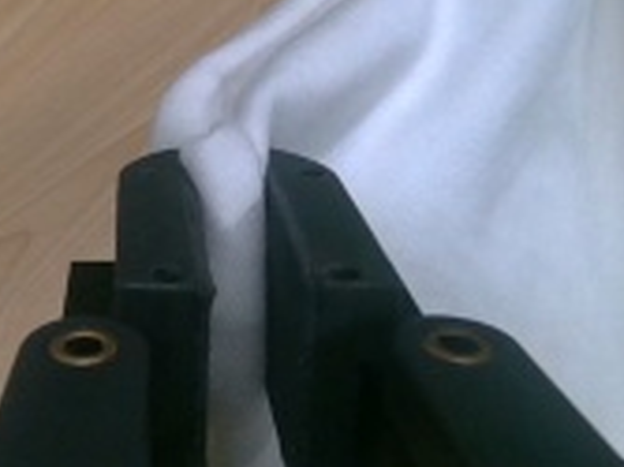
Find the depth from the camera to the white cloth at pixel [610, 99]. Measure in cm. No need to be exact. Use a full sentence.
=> The estimated depth of the white cloth at pixel [610, 99] from the camera is 20 cm.
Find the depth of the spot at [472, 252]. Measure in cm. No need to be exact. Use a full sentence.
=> The estimated depth of the spot at [472, 252] from the camera is 18 cm.
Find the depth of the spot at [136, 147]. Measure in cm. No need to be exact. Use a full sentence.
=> The estimated depth of the spot at [136, 147] from the camera is 31 cm.
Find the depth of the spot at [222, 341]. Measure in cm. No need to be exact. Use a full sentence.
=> The estimated depth of the spot at [222, 341] from the camera is 10 cm.
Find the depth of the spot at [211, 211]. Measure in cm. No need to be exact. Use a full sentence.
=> The estimated depth of the spot at [211, 211] from the camera is 10 cm.
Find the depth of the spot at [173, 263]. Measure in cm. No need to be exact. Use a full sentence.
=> The estimated depth of the spot at [173, 263] from the camera is 8 cm.
